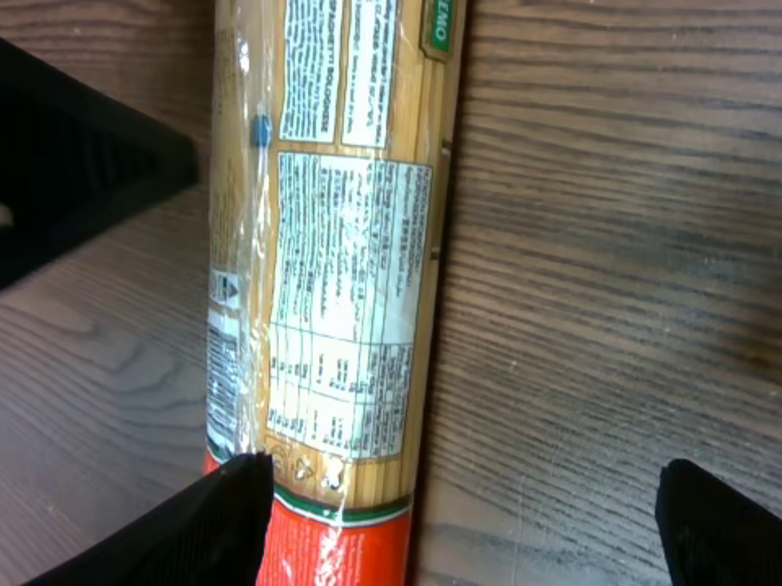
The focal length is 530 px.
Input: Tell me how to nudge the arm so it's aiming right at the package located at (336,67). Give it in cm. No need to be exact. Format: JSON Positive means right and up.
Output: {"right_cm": -3, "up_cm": 7}
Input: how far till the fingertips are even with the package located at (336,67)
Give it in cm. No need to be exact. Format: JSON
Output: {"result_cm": 7}
